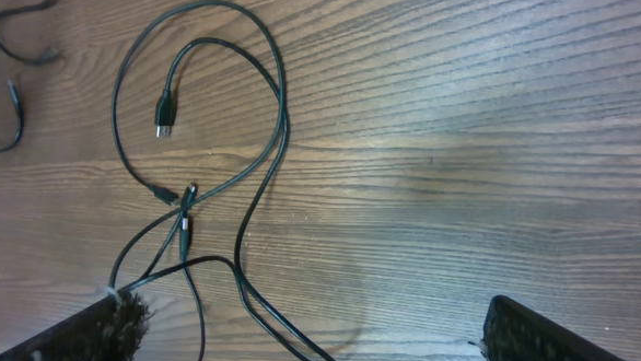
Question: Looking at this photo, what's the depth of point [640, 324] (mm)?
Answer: 233mm.

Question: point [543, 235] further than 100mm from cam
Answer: Yep.

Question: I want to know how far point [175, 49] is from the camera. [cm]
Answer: 34.5cm.

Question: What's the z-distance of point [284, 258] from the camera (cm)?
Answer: 33.2cm.

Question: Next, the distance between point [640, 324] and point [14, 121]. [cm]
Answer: 68.0cm.

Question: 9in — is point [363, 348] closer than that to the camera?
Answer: Nope.

